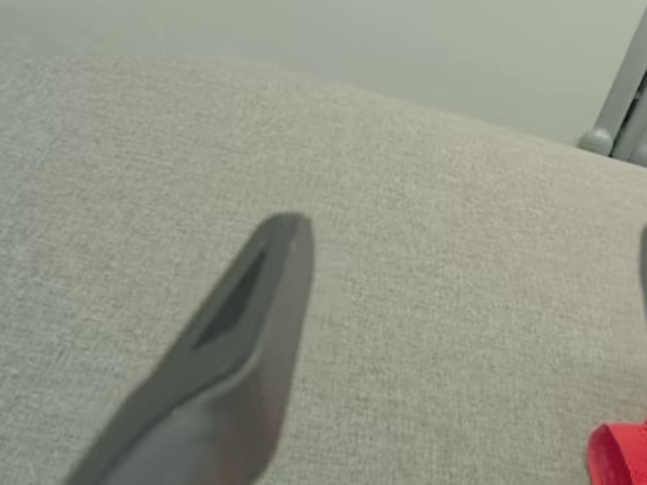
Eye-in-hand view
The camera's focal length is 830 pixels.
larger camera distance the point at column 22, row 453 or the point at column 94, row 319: point at column 94, row 319
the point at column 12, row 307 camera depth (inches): 13
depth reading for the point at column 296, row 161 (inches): 17
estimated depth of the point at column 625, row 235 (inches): 18
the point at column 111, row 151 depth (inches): 16
